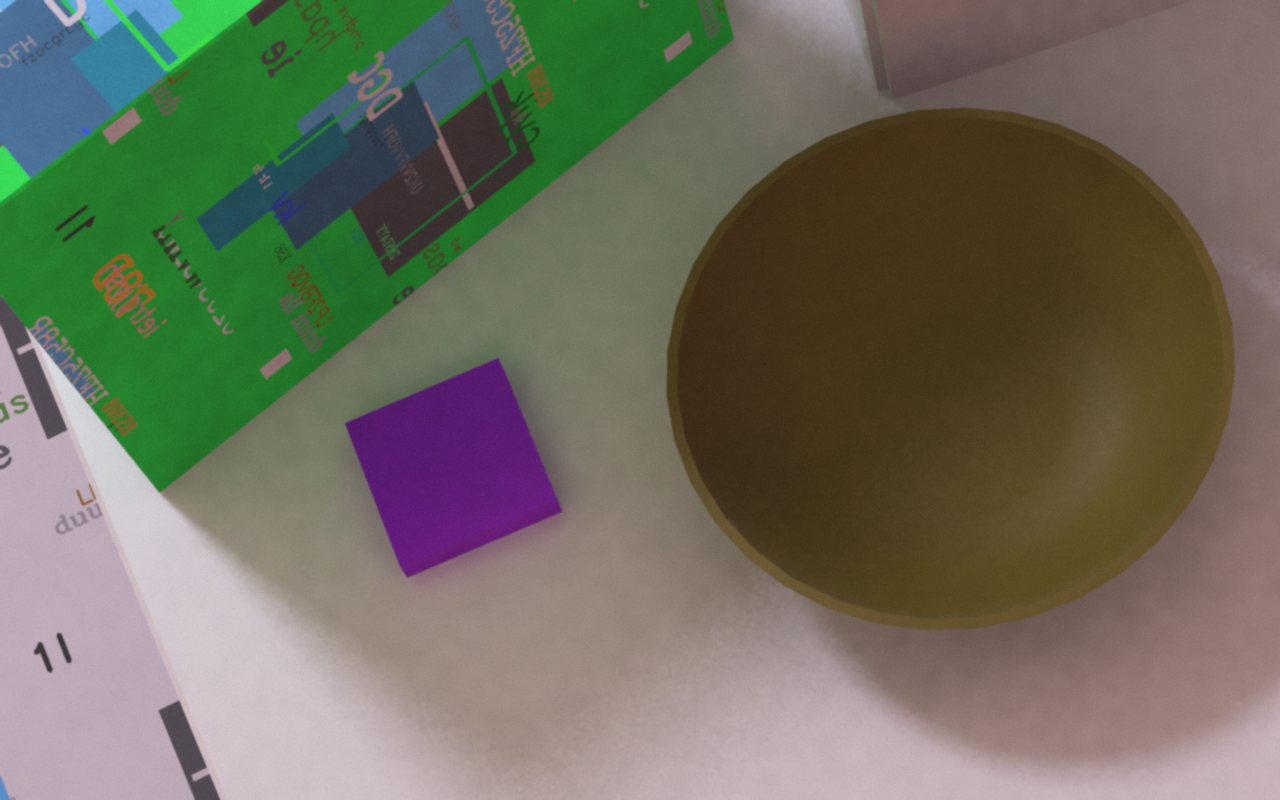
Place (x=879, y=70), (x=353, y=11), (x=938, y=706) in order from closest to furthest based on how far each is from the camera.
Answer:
(x=353, y=11) → (x=938, y=706) → (x=879, y=70)

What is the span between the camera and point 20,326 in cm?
191.0

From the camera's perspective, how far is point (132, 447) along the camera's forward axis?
0.926 metres

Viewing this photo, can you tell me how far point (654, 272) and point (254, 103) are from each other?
0.525 feet

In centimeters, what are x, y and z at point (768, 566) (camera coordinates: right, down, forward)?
(3.4, 4.4, 87.3)

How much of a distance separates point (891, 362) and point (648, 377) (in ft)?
0.228

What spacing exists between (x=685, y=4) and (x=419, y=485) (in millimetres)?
156

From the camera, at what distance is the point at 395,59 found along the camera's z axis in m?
0.869

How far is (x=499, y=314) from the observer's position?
96.1 cm

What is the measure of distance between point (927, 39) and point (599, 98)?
0.312ft

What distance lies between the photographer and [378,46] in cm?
86.0

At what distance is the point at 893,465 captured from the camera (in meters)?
0.920

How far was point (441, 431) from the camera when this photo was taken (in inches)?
36.98

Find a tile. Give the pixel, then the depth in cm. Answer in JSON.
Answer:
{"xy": [452, 468], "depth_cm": 93.4}

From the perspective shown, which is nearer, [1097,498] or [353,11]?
[353,11]

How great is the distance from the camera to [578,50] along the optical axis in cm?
92.8

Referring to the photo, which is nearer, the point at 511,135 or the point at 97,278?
the point at 97,278

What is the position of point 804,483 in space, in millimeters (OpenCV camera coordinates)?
(45, 23, 918)
